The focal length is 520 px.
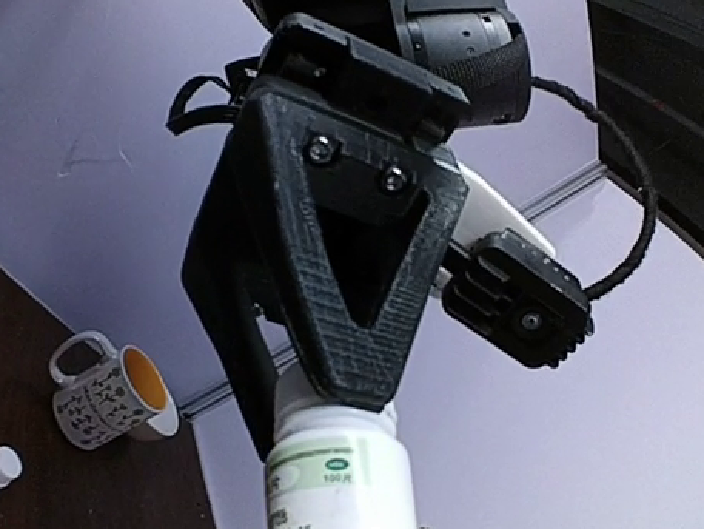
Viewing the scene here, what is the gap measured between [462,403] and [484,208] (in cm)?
67.1

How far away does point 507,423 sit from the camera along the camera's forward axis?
0.747 m

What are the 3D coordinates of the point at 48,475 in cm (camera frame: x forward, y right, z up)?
(46.1, -32.3, -22.4)

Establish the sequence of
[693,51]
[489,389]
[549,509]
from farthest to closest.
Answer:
[693,51]
[489,389]
[549,509]

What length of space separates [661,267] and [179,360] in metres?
0.872

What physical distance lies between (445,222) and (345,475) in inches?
2.94

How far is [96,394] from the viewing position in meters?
0.520

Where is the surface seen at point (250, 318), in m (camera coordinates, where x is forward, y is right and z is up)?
(0.137, -0.027, -0.014)

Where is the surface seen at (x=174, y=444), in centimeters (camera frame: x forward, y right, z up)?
(78.2, -28.7, -29.2)

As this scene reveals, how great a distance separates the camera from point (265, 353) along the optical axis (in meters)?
0.131

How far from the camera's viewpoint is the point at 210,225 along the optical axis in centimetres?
15.1

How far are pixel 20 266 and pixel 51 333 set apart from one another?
0.374 ft

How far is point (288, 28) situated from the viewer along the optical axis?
5.21 inches

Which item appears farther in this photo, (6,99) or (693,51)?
(693,51)

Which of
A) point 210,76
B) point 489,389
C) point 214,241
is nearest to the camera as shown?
point 214,241

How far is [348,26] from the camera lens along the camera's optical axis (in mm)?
226

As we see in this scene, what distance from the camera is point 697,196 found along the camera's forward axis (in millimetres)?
2271

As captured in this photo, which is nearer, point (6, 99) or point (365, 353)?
point (365, 353)

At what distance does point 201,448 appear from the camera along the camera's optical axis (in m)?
0.890

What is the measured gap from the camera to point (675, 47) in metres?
2.068

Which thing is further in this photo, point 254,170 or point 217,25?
point 217,25

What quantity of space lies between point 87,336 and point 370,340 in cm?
53.2

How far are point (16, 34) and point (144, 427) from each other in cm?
51.3
